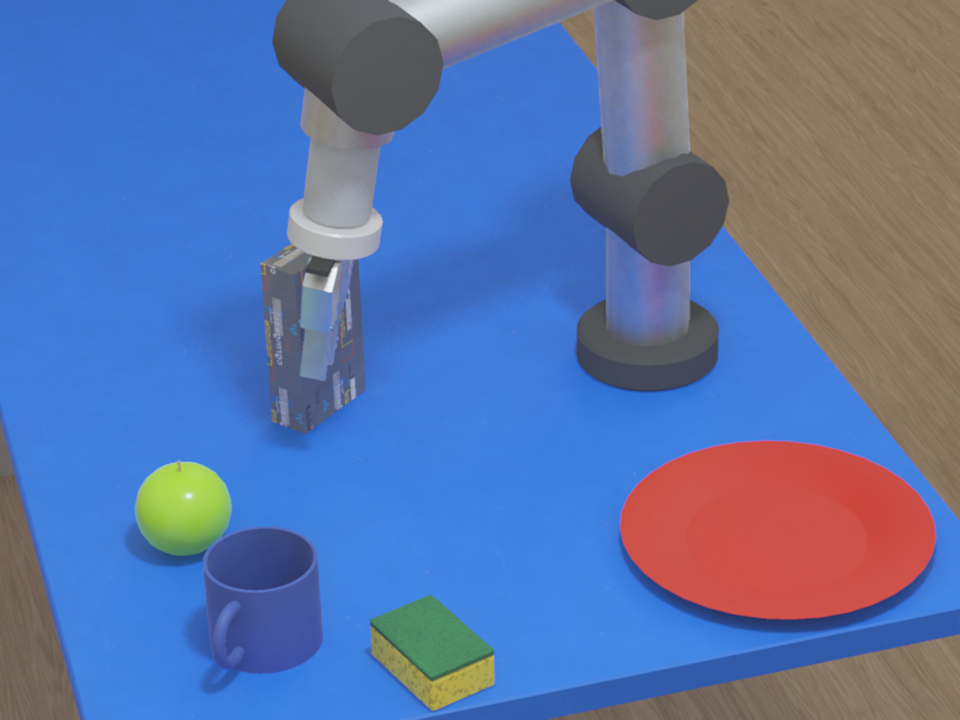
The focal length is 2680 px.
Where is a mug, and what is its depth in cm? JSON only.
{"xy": [263, 616], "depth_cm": 210.9}
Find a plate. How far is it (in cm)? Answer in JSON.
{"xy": [777, 529], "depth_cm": 228.6}
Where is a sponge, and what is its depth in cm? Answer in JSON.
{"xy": [432, 652], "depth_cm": 209.8}
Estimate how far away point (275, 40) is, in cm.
222.6
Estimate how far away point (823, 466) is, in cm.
235.3
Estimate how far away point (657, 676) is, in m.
2.135
